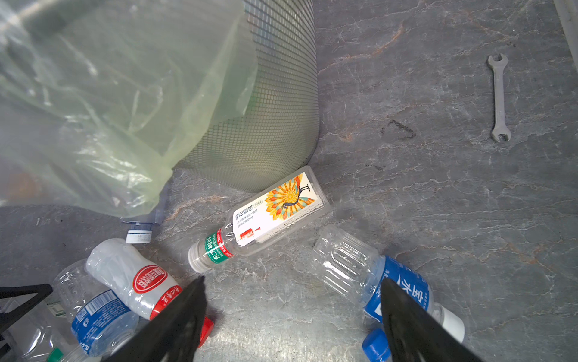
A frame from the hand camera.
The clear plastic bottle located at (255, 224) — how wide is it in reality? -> Roughly 64 millimeters.
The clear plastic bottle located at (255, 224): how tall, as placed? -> Roughly 68 millimeters.
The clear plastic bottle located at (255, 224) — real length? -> Roughly 203 millimeters.
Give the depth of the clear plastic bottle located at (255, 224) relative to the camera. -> Roughly 253 millimeters.
